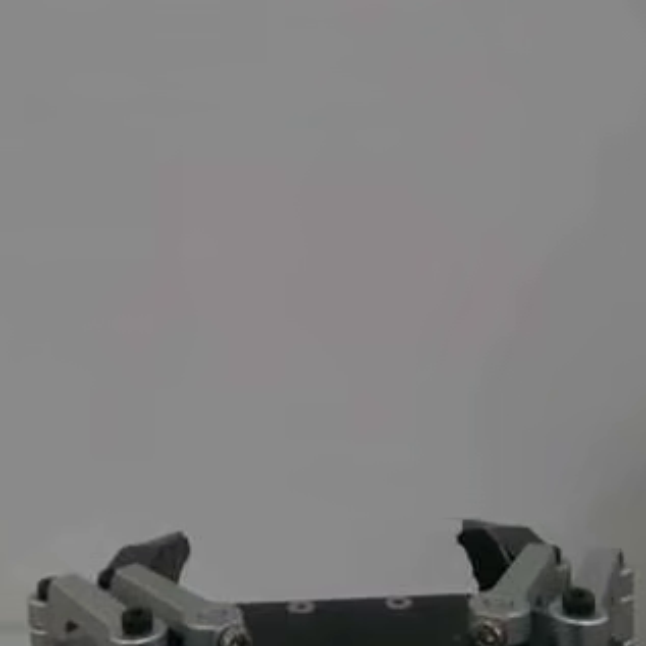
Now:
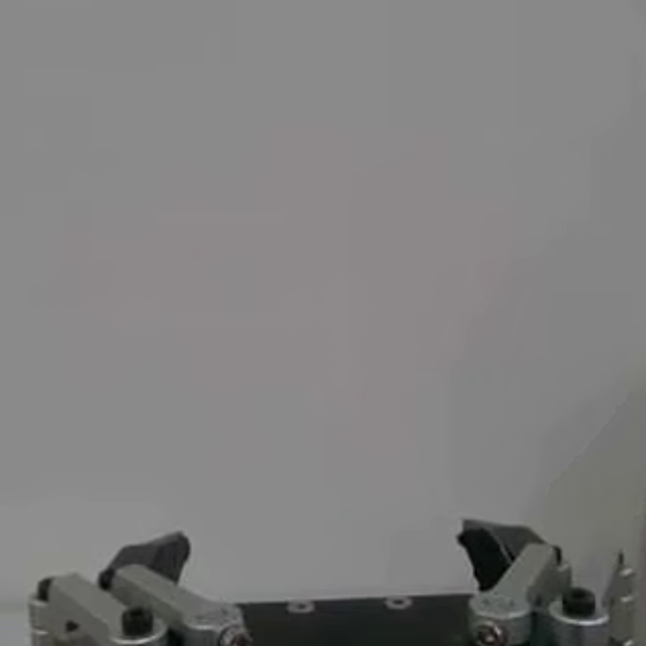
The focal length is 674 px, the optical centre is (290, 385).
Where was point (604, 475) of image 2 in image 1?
out of view
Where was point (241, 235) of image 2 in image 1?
[270, 240]
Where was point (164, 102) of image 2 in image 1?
[192, 103]
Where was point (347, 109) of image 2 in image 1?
[383, 109]
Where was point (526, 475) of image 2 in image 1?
[570, 499]
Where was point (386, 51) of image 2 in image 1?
[424, 50]
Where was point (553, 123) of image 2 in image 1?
[600, 125]
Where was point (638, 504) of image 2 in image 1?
out of view
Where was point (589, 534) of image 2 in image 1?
[638, 564]
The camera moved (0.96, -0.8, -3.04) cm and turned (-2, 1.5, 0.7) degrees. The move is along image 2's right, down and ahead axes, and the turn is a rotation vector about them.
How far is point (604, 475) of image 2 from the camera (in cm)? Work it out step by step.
Match in image 1: out of view, so can't triangulate
Estimated depth: about 59.6 cm
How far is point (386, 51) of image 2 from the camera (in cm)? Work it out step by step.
Match in image 1: (424, 50)
Lens distortion: small
With the camera's turn undone = (424, 50) rotated by (2, -1.5, -0.7) degrees = (404, 20)
Shift in y = 20 - 51 = -31 px
Pixels from centre = 20 - 385 = -365 px
Depth = (focal length * move down - pixels from centre * move ahead) / shift = (674 * (-0.8) - (-365) * (-3.04)) / (-31) = (-539.2 - 1109.6) / (-31) = -1648.8 / (-31) = 53.2 cm
